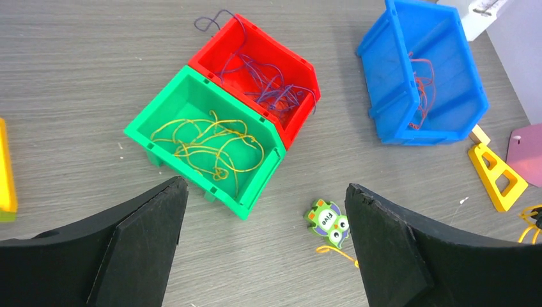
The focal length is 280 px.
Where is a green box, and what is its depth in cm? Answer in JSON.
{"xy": [190, 96], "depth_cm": 40.7}
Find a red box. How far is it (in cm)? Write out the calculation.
Pixel: (262, 48)
Edges: (215, 35), (308, 114)
Apparent size = √((308 - 215)² + (114 - 35)²) = 122 px
Real size ≈ 18.0 cm
Depth = focal length × real size / apparent size = 280 × 18.0 / 122 = 41.3 cm
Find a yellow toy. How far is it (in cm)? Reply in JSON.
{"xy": [490, 173], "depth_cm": 53.7}
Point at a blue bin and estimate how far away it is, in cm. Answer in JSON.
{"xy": [417, 30], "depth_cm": 53.0}
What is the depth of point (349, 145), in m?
0.486
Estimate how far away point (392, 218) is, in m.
0.093
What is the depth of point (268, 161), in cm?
39.0
